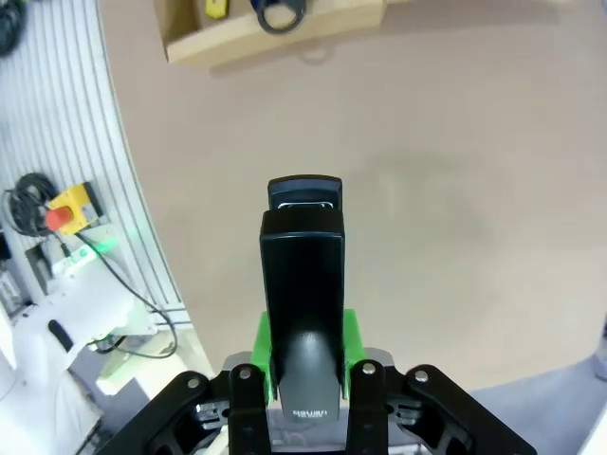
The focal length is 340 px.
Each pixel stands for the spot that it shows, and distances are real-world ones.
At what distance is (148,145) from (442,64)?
1.078 feet

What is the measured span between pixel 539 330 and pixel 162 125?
0.535 metres

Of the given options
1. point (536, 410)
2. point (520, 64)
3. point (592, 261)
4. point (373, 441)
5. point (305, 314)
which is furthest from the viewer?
point (536, 410)

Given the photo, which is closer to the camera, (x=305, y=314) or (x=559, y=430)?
(x=305, y=314)

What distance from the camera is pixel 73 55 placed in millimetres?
461

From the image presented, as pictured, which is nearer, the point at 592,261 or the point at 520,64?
the point at 520,64

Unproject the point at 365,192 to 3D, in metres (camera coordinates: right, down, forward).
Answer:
(0.063, -0.042, 0.347)

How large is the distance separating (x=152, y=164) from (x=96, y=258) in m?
0.315

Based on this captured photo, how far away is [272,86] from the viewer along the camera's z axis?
12.66 inches

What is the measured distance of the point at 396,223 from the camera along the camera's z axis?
0.353 m

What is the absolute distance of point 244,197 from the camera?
1.211 ft

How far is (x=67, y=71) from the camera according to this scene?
47.3 cm

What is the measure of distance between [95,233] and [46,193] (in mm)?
144

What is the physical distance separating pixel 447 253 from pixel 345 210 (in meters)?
0.122

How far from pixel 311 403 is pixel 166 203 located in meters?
0.324

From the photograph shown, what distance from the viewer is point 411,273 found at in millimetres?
371

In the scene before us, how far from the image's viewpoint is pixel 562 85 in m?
0.266

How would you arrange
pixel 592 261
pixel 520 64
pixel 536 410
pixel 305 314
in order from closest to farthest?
pixel 305 314
pixel 520 64
pixel 592 261
pixel 536 410

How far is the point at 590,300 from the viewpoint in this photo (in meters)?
0.344

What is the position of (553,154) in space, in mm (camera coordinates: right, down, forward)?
(268, -86, 295)

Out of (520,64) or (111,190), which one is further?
(111,190)

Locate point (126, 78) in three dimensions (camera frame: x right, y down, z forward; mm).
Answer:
(-207, -182, 337)

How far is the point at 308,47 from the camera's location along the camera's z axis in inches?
11.90
